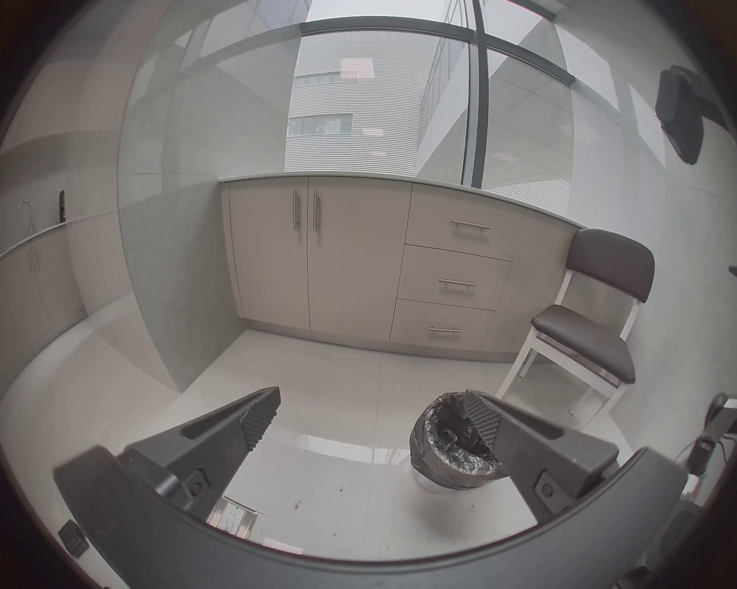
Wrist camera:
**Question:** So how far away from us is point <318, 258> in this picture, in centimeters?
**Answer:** Roughly 77.1 centimeters.

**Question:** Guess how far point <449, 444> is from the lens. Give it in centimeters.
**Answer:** Roughly 42.6 centimeters.

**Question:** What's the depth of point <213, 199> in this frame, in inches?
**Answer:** Roughly 25.7 inches.

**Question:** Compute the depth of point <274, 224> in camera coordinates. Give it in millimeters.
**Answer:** Roughly 728 millimeters.

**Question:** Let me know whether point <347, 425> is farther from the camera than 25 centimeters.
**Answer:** Yes.

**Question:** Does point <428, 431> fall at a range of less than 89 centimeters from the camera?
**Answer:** Yes.

